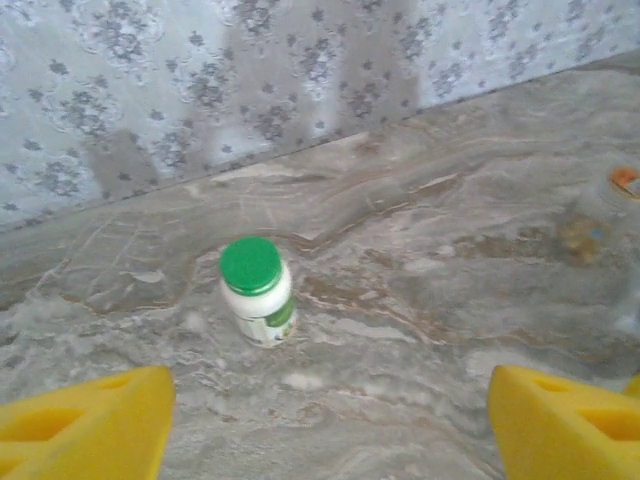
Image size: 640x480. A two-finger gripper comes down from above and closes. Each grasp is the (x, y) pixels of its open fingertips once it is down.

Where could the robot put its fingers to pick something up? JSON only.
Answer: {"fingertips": [[209, 301], [303, 272]]}

